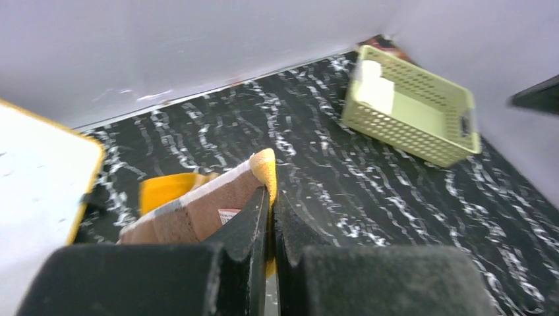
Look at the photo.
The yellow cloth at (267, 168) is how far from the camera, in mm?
134

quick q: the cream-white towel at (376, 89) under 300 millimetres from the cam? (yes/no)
No.

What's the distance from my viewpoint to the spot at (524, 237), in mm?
618

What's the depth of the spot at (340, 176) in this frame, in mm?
567

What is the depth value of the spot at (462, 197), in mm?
629

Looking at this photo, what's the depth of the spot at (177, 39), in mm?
478

